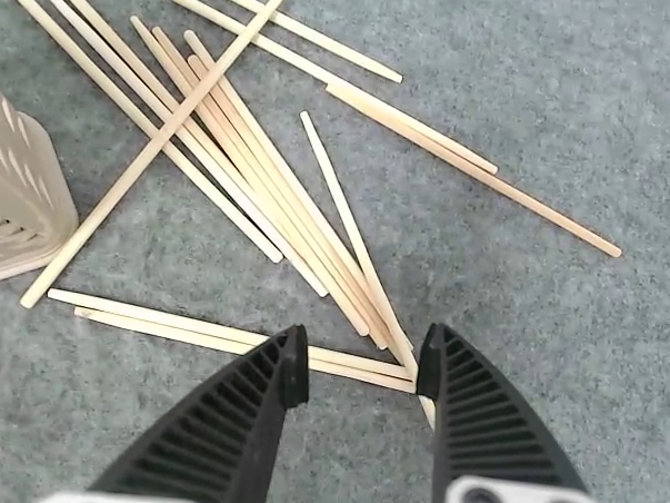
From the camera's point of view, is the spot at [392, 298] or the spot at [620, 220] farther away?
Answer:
the spot at [620, 220]
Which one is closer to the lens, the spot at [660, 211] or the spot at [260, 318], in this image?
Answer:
the spot at [260, 318]
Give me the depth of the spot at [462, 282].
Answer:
0.271 m
